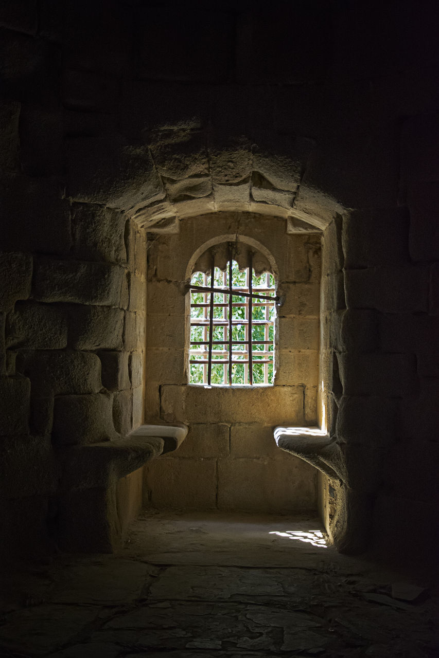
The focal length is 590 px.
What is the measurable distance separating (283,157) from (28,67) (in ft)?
5.37

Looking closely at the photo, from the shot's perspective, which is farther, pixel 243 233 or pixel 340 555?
pixel 243 233

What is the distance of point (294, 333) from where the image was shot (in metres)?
5.28

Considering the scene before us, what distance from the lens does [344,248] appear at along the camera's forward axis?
12.6ft

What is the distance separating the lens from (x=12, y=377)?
3.49 m

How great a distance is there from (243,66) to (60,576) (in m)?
3.21

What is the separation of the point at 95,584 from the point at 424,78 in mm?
3495

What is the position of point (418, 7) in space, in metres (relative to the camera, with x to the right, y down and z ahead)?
(1.19, -1.92, 3.51)

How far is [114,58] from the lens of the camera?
360 centimetres

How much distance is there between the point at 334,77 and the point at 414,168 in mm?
743

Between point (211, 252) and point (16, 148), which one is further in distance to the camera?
point (211, 252)

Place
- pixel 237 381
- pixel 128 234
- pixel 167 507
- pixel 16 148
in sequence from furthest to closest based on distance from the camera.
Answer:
pixel 237 381, pixel 167 507, pixel 128 234, pixel 16 148

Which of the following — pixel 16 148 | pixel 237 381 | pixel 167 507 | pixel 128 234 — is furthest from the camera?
pixel 237 381

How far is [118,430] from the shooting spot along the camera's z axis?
4.22 m

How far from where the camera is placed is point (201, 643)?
263 centimetres

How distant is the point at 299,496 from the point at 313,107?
333cm

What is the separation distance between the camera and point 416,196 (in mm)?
3539

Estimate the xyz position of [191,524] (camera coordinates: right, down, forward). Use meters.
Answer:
(-0.23, 1.60, 4.82)

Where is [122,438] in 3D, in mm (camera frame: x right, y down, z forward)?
(-692, 779, 4188)

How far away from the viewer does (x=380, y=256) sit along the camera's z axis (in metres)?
3.66

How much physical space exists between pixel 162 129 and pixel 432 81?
1.64 meters

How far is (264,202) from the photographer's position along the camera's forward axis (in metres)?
4.60

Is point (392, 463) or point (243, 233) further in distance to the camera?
point (243, 233)
